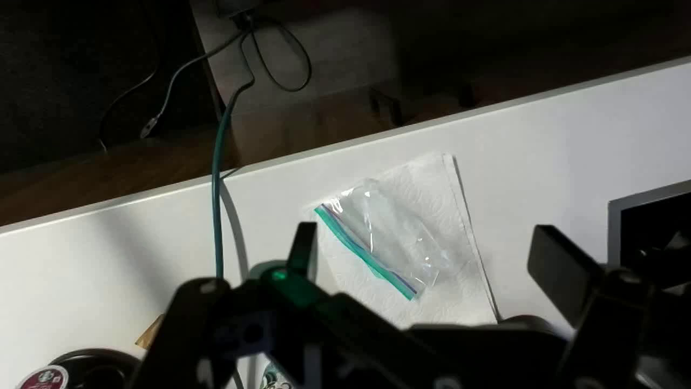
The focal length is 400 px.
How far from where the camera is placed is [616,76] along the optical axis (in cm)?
46.7

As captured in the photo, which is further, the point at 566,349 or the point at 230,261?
the point at 230,261

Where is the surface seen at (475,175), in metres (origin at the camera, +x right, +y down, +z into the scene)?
(0.155, -0.024, 0.482)

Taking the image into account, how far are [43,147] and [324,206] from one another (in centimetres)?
122.2

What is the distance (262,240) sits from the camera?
482 mm

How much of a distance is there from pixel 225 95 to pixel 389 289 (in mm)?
962

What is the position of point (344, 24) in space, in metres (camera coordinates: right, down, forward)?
(-0.010, -0.529, 1.219)

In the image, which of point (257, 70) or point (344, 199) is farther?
point (257, 70)

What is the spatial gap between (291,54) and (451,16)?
1.677 ft

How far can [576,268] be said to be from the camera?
127 mm

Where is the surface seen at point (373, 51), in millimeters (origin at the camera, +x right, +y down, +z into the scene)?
(81, -456, 1252)

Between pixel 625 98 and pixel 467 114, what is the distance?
0.188 metres

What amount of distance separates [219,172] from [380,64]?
931 mm

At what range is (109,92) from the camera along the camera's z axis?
3.984 ft

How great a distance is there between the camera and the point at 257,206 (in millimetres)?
467

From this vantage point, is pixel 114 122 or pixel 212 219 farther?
pixel 114 122

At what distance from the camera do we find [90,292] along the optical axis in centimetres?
48.1

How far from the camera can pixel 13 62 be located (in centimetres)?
116.8

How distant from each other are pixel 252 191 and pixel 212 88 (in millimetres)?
903

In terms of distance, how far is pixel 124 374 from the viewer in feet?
1.586

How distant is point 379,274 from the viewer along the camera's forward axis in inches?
19.59

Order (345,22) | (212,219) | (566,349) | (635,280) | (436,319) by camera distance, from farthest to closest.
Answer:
(345,22)
(436,319)
(212,219)
(635,280)
(566,349)

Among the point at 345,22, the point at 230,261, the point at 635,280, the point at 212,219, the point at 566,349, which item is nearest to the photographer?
the point at 566,349
